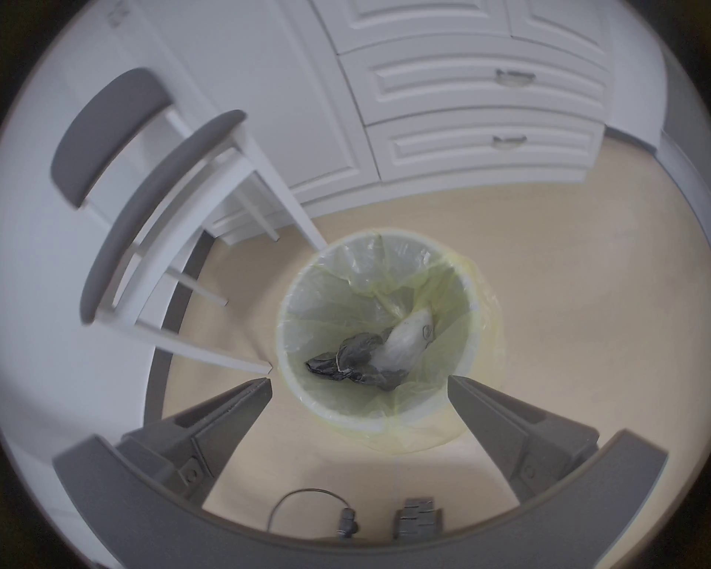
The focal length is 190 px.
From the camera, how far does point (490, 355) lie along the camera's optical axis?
18.4 cm

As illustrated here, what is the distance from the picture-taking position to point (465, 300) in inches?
6.89

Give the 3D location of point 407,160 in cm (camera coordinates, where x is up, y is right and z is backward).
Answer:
(35.8, 15.0, -48.5)

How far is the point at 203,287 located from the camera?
0.57 meters

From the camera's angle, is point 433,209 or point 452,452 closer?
point 452,452

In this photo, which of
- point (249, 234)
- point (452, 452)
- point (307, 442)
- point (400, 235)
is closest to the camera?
point (400, 235)

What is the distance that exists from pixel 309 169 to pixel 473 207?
511 millimetres

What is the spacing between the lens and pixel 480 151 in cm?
42.2

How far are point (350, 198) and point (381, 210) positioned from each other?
11.6 cm

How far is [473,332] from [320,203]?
0.64m

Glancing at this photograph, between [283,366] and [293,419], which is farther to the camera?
[293,419]

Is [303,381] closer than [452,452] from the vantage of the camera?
Yes

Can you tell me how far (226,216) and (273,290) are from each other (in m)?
0.41

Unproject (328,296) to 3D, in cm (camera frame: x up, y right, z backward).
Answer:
(-1.8, -4.0, -28.4)

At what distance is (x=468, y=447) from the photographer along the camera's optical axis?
10.21 inches

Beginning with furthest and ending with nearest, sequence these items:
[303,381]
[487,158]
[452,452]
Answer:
1. [487,158]
2. [452,452]
3. [303,381]

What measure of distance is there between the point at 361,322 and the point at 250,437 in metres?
0.46

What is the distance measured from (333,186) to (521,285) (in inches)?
23.57

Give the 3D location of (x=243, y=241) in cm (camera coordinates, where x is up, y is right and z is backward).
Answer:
(20.8, -53.8, -83.0)

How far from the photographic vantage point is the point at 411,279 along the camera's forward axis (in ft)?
0.81

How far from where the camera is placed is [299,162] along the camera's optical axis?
498mm

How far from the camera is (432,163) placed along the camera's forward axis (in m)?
0.48

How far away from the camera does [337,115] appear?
37.8 cm
